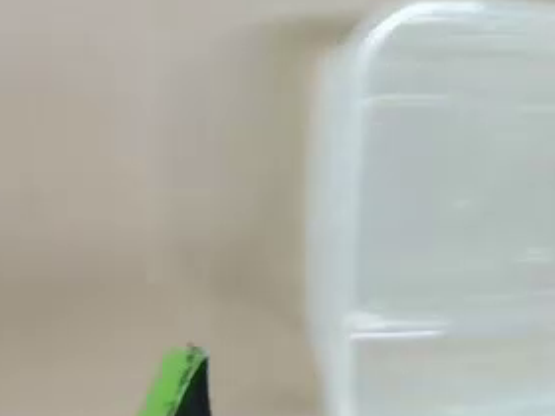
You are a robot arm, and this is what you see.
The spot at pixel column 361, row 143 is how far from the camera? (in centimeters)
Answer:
37.1 cm
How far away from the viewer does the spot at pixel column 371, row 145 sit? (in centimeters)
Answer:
37.3 cm
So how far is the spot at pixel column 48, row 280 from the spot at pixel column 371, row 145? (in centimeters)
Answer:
18.1 cm
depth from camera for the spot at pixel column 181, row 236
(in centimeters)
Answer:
36.2 cm
